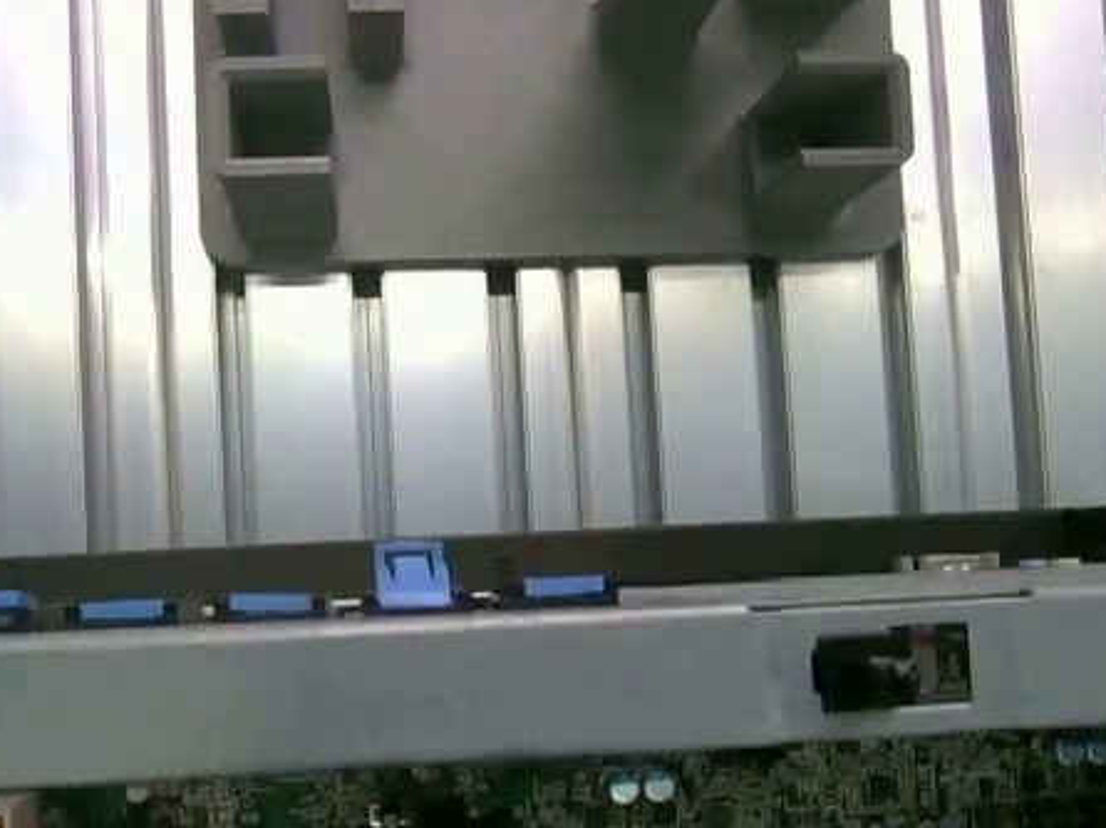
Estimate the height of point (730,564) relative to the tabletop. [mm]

18

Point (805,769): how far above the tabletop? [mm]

20

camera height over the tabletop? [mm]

283

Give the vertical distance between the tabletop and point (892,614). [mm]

168

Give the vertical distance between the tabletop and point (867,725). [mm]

168

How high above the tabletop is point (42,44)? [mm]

0

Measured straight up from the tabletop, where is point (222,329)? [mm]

0

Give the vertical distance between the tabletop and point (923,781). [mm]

20

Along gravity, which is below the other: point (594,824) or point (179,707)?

point (594,824)

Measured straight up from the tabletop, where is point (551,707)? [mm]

169

